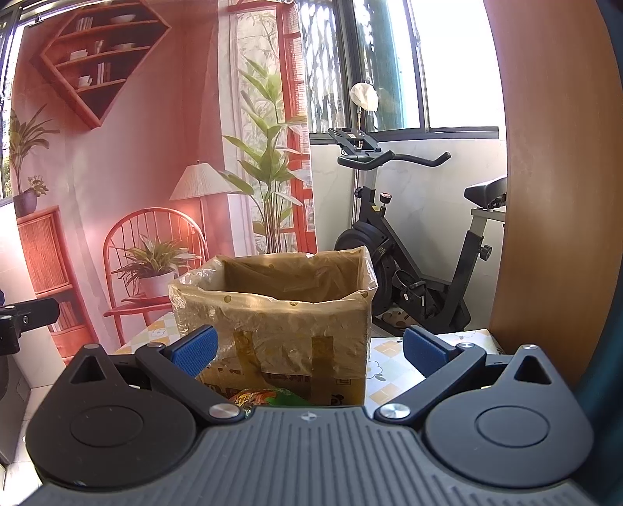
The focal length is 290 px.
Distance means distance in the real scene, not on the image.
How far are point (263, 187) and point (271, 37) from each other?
26.22 inches

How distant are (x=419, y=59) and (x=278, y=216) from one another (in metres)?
1.170

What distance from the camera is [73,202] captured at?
0.735m

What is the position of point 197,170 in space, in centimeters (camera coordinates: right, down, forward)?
(-40.3, -31.0, 95.6)

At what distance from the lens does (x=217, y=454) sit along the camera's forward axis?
0.139 feet

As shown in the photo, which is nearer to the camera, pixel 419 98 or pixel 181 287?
pixel 181 287

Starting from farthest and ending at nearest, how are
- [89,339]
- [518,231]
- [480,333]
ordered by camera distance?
1. [89,339]
2. [480,333]
3. [518,231]

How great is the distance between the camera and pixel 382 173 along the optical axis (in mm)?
1541

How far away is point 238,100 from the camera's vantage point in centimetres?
97.0

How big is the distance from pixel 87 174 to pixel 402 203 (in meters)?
1.459

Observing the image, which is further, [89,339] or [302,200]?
[302,200]

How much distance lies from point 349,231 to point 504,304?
0.999 metres

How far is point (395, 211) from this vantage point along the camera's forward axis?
5.074 ft

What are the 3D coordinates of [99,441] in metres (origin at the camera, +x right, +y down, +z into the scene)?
(-0.042, 0.037, 0.038)

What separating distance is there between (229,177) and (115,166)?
0.432 m

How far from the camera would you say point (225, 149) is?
0.996 meters

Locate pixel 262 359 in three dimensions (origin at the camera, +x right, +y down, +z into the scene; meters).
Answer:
(-0.067, 0.143, 0.387)

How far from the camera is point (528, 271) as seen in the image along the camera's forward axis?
18.35 inches

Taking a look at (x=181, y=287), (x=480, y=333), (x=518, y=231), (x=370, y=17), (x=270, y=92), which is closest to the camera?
(x=181, y=287)

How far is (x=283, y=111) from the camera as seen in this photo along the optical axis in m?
1.080

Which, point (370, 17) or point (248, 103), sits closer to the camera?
point (248, 103)

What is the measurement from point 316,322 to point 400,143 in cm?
132.9

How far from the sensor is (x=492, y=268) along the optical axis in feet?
3.615
